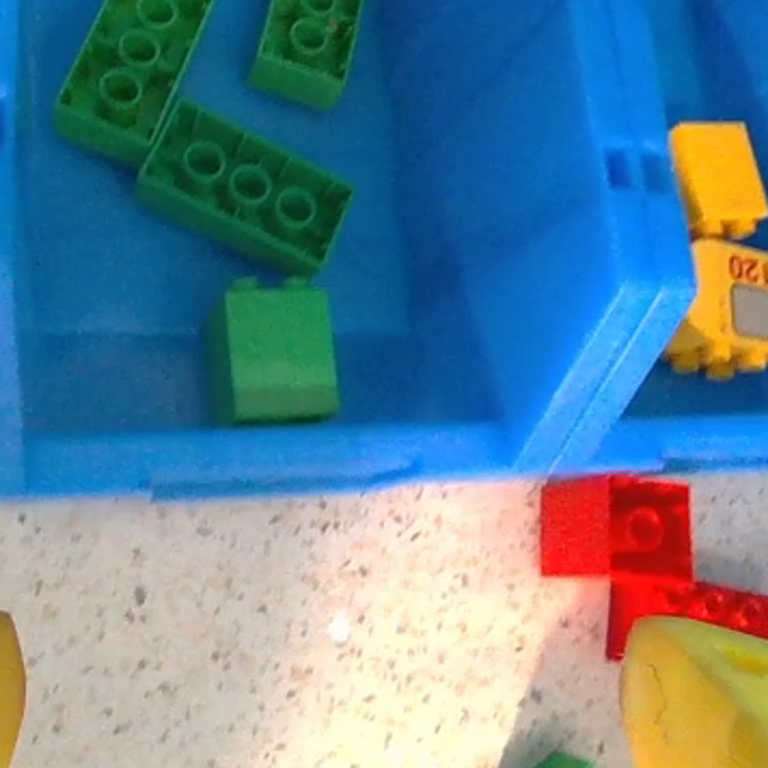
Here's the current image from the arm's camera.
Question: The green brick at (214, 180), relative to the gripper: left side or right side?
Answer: Left.

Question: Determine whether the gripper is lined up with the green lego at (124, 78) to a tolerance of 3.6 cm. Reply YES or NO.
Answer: NO.

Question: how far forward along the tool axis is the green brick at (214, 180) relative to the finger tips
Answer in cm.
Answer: About 19.1 cm.

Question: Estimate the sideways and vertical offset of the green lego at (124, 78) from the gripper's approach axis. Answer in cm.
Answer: Left by 6.3 cm and up by 3.0 cm.

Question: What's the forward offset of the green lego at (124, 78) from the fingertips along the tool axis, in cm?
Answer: About 20.5 cm.

